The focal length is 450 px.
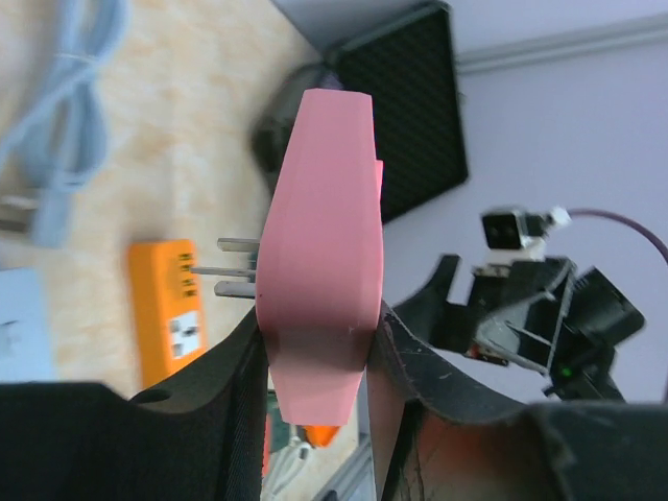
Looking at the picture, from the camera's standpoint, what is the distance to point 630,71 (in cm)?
78.5

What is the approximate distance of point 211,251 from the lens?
459mm

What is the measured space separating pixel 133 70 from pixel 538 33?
71.4 centimetres

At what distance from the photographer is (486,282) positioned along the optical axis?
462mm

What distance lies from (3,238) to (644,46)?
95.7 centimetres

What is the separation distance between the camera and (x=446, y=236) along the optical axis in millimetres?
893

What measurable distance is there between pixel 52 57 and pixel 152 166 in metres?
0.11

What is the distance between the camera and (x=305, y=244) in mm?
113

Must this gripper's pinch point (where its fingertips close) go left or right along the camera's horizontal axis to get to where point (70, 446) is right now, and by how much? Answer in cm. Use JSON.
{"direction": "left", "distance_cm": 1.6}

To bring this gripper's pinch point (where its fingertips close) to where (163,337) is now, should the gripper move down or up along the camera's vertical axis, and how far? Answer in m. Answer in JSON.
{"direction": "down", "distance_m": 0.049}

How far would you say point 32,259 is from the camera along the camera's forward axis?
28.1 cm

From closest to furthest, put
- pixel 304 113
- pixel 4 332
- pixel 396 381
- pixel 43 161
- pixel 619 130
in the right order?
pixel 396 381
pixel 304 113
pixel 4 332
pixel 43 161
pixel 619 130

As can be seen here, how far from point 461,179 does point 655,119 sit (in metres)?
0.33

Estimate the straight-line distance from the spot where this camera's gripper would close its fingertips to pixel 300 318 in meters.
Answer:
0.04

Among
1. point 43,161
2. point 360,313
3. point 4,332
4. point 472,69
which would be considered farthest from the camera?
point 472,69

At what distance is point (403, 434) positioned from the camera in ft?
0.28

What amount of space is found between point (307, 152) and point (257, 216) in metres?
0.41

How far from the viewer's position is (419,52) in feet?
2.29

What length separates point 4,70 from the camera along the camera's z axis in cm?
26.9

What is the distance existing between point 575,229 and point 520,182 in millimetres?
127

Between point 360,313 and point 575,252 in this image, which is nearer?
point 360,313

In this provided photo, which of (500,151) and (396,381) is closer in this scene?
(396,381)

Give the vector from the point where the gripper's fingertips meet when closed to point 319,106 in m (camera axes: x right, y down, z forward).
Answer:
(-0.001, -0.072, 0.016)

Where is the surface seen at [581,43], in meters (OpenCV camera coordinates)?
(0.432, -0.361, 0.790)

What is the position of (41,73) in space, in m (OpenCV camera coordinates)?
(-0.194, -0.117, 0.291)

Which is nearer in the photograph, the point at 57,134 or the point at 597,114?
the point at 57,134

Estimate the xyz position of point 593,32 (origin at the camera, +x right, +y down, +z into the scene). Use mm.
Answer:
(447, -375, 781)
